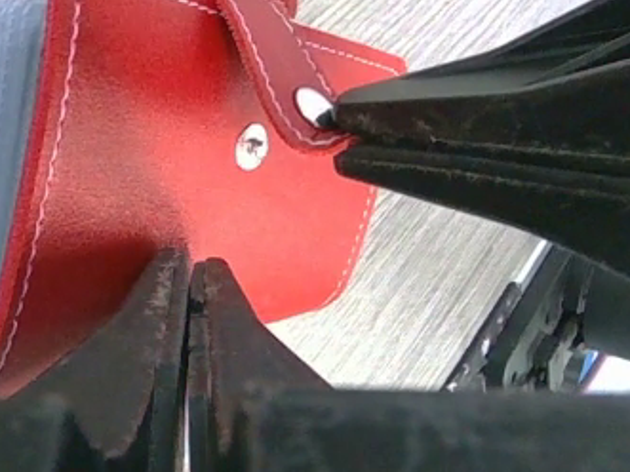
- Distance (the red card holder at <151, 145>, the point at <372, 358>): 0.173 m
